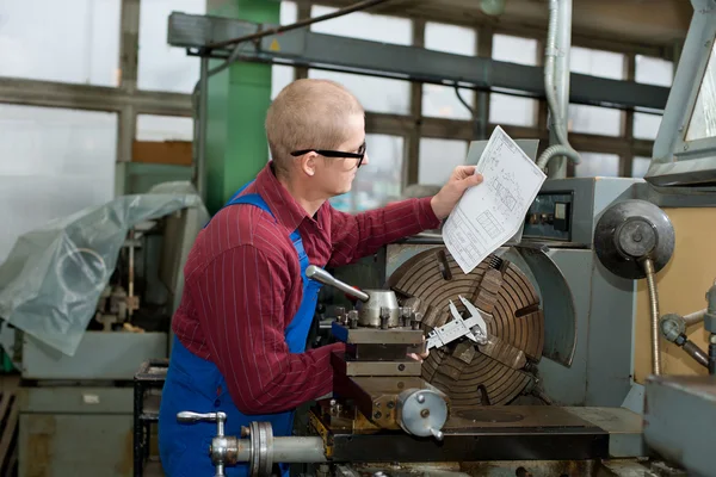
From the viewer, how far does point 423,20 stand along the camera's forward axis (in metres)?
5.21

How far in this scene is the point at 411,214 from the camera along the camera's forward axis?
1.48 metres

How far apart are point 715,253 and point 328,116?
0.73m

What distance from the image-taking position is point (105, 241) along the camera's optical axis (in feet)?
9.12

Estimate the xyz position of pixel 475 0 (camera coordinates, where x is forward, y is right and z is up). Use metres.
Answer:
(5.29, 0.89, 1.79)

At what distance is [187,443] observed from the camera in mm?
1282

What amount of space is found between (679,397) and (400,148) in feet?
15.3

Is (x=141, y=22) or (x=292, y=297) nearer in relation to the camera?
(x=292, y=297)

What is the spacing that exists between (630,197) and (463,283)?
387 mm

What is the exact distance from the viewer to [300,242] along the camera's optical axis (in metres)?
1.25

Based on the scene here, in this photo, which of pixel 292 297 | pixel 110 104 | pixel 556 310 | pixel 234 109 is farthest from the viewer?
pixel 110 104

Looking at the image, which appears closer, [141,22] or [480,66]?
[480,66]

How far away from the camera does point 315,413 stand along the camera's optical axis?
114 cm

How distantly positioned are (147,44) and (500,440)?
422 centimetres

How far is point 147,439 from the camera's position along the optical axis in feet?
7.55

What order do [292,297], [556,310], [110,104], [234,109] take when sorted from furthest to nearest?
1. [110,104]
2. [234,109]
3. [556,310]
4. [292,297]

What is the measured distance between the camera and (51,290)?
8.65ft

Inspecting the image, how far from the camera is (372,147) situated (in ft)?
16.8

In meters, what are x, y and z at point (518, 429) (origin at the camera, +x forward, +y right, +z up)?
(1.05, 0.24, -0.29)

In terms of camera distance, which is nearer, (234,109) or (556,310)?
(556,310)

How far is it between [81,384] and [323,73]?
2646 mm

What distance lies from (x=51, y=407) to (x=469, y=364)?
1.94 meters

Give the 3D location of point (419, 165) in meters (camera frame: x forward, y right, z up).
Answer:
(5.27, 0.46, 0.55)
